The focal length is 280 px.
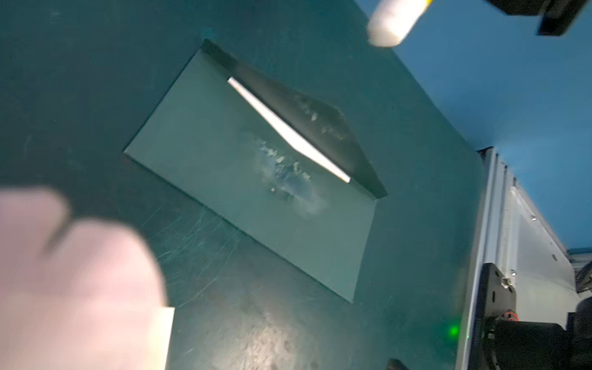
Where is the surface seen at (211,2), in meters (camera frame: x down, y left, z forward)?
(-0.153, 0.078, 0.257)

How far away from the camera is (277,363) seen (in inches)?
7.95

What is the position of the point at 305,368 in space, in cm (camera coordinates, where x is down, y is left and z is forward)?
(13.4, -0.6, 21.4)

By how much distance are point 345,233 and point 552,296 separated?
467 millimetres

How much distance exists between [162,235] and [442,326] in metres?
0.317

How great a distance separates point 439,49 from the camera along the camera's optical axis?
41.6cm

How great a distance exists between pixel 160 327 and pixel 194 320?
0.022 meters

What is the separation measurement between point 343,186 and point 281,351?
15.5 centimetres

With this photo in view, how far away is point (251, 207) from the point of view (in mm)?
225

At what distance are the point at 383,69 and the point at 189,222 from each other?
32.6cm

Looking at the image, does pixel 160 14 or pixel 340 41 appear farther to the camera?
pixel 340 41

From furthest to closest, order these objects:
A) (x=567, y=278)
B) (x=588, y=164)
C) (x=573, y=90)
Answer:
(x=567, y=278)
(x=588, y=164)
(x=573, y=90)

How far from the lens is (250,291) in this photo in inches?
8.06

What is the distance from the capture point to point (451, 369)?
1.051 feet

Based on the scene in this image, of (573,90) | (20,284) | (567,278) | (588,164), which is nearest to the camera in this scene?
(20,284)

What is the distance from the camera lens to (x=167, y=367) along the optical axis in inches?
6.25

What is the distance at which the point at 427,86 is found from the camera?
0.450 meters

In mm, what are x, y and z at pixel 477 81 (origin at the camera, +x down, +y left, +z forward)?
(-131, -244, 433)

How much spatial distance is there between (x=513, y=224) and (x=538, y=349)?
218mm

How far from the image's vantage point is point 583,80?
0.402 m

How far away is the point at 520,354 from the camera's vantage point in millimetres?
334

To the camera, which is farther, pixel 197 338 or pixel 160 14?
pixel 160 14

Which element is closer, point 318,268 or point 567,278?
point 318,268
